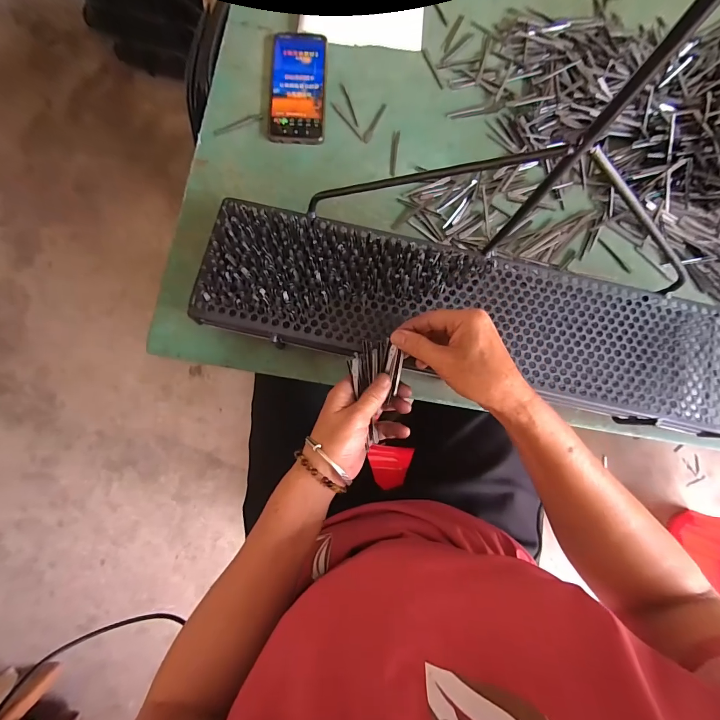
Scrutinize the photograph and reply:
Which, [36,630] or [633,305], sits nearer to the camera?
[633,305]

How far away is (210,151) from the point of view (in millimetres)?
472

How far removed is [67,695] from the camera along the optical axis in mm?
964

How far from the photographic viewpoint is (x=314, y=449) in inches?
12.02

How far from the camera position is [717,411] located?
0.385m

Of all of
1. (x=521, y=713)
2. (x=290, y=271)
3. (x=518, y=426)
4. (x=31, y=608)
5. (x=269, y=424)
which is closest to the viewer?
(x=521, y=713)

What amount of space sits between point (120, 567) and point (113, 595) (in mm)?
78

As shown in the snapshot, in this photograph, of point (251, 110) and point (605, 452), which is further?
point (605, 452)

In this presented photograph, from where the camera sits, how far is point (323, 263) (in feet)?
1.211

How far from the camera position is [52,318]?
1.037 m

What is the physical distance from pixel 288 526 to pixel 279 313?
0.682ft

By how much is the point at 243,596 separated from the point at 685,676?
289 mm

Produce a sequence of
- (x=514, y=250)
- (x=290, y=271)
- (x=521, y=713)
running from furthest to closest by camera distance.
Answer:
1. (x=514, y=250)
2. (x=290, y=271)
3. (x=521, y=713)

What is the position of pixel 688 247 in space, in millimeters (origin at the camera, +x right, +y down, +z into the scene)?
(451, -154, 478)

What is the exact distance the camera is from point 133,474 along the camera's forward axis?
100.8cm

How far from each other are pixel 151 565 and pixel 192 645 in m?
0.937

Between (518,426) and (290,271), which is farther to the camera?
(290,271)

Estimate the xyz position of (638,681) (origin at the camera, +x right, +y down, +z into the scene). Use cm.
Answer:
(14.2, 16.4, 17.8)

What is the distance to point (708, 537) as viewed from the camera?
953mm

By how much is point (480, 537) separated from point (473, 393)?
185mm

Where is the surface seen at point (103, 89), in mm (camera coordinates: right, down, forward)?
(-822, -867, 1119)

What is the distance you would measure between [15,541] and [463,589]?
4.366 feet

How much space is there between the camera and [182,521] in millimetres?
995
